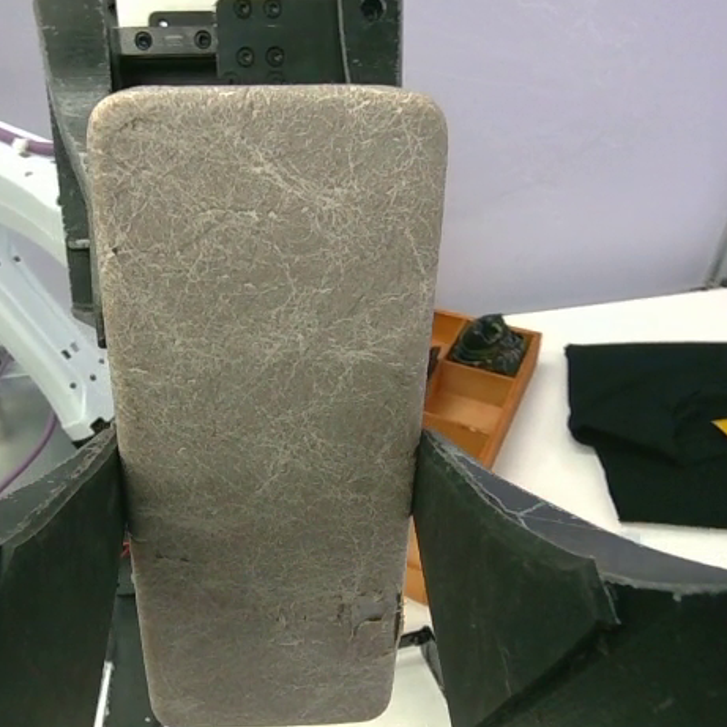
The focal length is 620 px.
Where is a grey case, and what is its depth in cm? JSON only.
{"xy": [268, 218], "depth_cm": 11.0}
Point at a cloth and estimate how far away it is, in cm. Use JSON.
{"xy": [647, 404], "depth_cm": 62.9}
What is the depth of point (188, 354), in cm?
11.9
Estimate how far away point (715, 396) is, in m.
0.617
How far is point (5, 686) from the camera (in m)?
0.075
